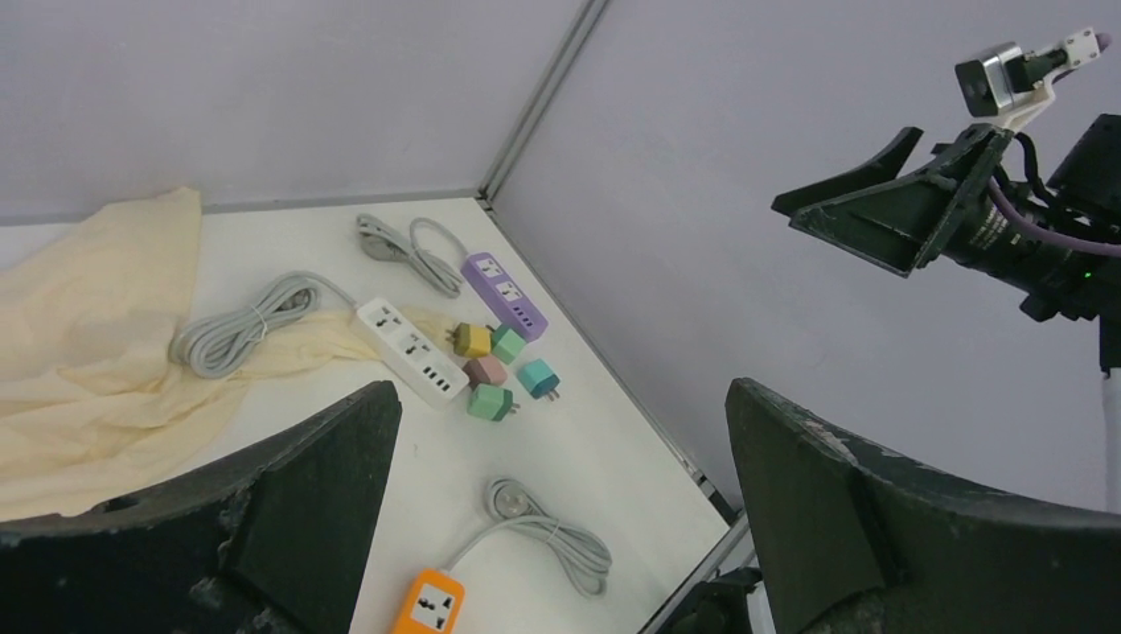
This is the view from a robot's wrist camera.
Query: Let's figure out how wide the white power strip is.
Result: 6 cm
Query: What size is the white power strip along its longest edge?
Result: 16 cm
